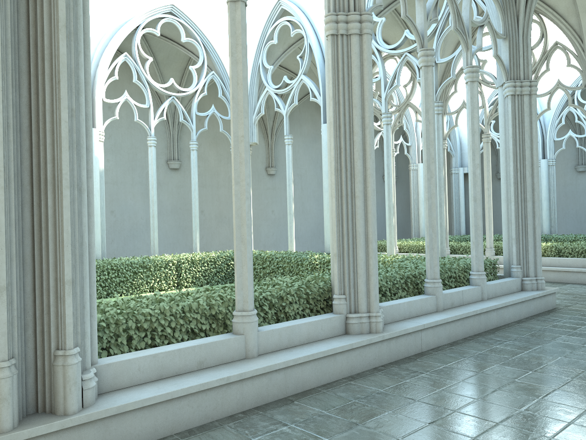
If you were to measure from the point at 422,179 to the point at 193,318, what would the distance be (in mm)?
17807

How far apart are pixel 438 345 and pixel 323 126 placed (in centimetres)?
713

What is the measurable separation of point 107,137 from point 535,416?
15798mm

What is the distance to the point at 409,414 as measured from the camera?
4.29m

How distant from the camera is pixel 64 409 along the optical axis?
138 inches

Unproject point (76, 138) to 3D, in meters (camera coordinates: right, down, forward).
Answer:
(-1.59, -0.60, 3.73)

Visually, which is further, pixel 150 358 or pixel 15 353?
pixel 150 358

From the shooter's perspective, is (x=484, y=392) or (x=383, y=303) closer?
(x=484, y=392)

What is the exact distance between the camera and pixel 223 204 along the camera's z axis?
65.6 feet

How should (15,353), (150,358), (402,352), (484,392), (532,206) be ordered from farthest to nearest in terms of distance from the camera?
(532,206), (402,352), (484,392), (150,358), (15,353)

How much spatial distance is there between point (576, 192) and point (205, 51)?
1905 centimetres

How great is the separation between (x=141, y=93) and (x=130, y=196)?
3.68 metres

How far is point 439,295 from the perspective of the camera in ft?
23.3

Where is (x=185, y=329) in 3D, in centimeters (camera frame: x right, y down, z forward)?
(-106, 108, 502)

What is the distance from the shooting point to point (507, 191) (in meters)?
9.22

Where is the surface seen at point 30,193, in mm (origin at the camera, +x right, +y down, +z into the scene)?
(-1855, -188, 3587)

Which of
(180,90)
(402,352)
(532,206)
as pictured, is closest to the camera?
(402,352)

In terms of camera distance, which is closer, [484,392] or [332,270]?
[484,392]

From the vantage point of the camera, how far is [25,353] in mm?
3540

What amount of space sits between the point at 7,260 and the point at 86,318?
75 cm

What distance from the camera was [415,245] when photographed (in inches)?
658

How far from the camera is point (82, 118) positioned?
384cm

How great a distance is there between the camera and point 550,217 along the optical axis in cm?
2117
